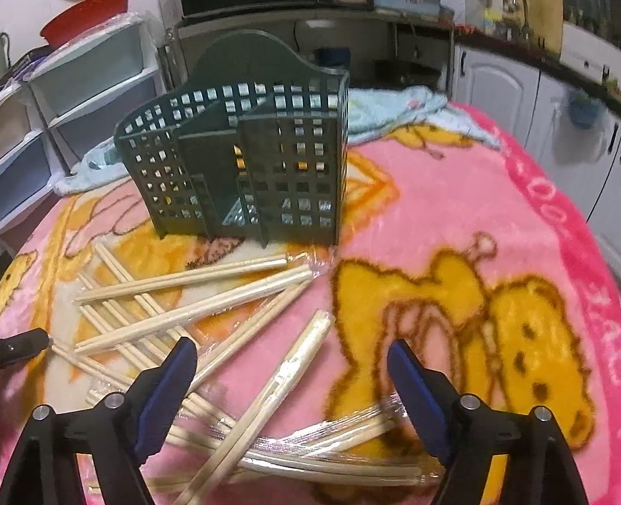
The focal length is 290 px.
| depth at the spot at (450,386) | 3 inches |
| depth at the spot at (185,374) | 4 inches |
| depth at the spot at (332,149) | 6 inches |
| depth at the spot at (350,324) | 7 inches |
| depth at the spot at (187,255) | 9 inches |
